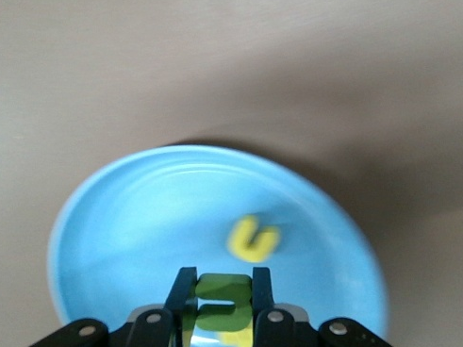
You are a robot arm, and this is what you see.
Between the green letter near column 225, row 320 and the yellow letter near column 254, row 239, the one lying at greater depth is the yellow letter.
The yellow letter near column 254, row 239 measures 0.027 m across.
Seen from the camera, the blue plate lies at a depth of 0.219 m.
